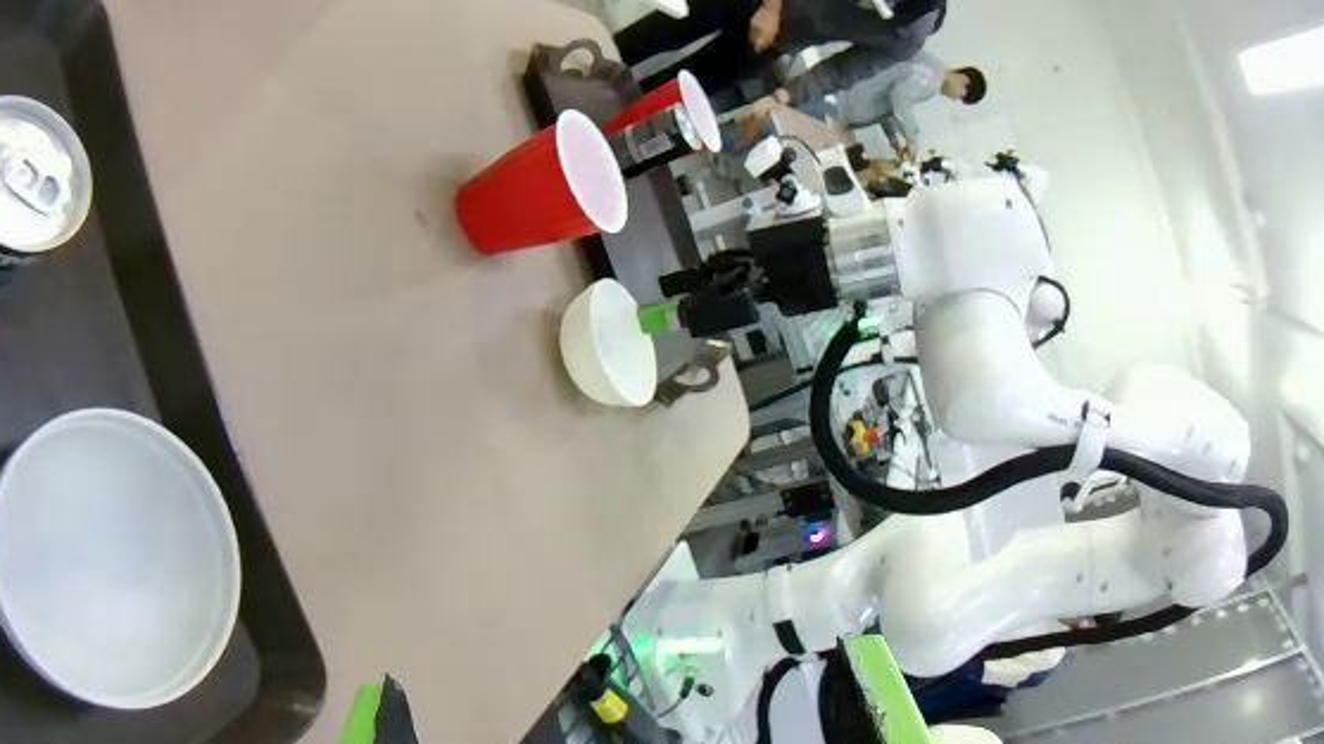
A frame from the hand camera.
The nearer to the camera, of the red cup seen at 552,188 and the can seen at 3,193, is the can.
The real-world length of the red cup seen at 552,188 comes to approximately 0.129 m.
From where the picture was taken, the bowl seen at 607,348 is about 0.758 m away.
